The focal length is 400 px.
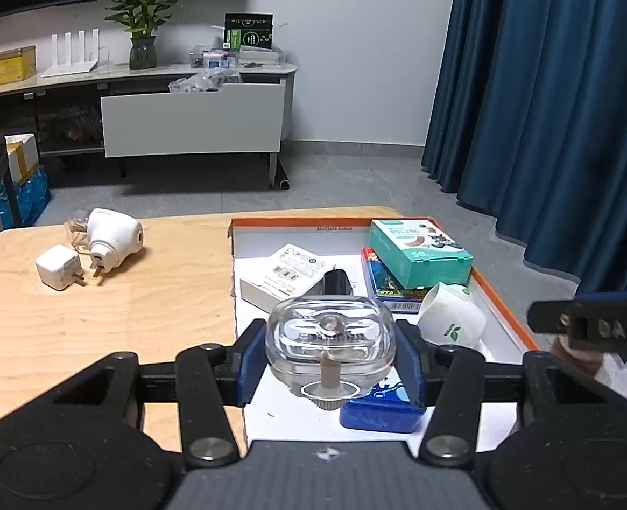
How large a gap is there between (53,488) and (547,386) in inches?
3.86

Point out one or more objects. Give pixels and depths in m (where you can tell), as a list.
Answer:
- clear glass bottle (329, 338)
- orange-rimmed tray (500, 309): 0.328 m
- wooden table (35, 343): 0.290 m
- white charger cube (57, 266): 0.344 m

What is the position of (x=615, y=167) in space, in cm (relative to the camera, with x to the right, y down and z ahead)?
(85.2, -23.9, 87.9)

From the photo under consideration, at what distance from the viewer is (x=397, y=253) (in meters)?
0.370

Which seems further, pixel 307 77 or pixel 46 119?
pixel 307 77

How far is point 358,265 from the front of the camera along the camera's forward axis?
0.433 metres

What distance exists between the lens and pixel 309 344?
129 millimetres

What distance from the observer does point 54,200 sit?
4.144ft

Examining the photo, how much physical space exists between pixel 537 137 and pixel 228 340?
121.3 cm

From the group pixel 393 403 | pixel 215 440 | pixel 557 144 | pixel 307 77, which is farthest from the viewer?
pixel 307 77

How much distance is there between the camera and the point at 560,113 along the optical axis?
3.366ft

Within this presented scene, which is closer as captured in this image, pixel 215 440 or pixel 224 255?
pixel 215 440

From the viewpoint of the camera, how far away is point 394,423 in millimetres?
255

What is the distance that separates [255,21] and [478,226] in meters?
1.162

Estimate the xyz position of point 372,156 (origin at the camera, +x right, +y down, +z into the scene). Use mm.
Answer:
(284, -478, 1897)

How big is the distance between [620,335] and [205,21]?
5.596ft

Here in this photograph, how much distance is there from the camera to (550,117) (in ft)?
3.480

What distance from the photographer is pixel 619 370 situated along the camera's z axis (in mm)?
793
